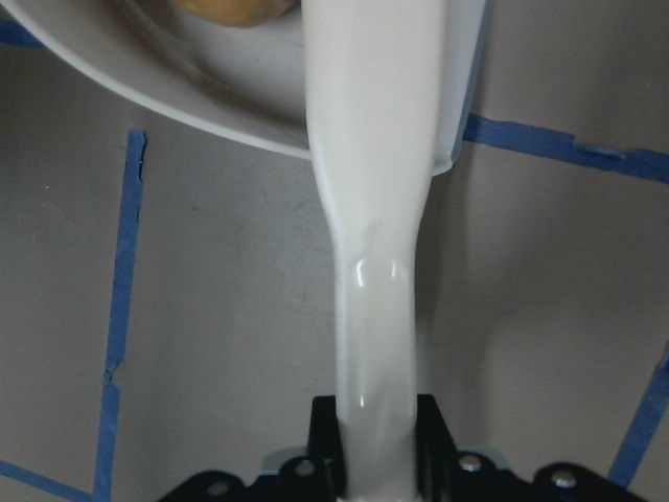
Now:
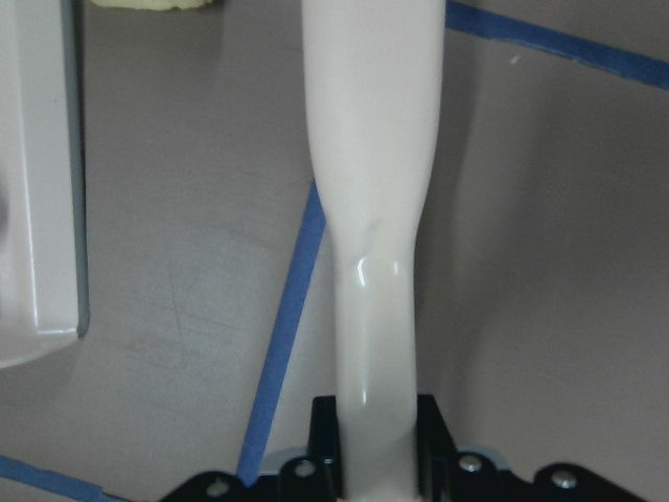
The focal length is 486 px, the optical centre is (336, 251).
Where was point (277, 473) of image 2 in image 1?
on the gripper
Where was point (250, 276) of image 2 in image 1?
out of view
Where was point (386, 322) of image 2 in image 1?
moved
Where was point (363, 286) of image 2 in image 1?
moved
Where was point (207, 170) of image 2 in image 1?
out of view
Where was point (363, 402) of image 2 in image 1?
moved
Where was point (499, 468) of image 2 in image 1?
on the gripper
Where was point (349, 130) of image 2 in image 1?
moved
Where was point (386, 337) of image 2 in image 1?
moved
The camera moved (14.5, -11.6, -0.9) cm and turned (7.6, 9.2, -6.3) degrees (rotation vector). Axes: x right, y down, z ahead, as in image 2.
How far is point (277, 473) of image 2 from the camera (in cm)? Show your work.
Same point in image 1: it moves with the camera, so can't triangulate
Estimated depth ≈ 11.2 cm
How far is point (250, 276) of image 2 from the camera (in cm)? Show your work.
Same point in image 1: out of view, so can't triangulate
Estimated depth ≈ 20.2 cm
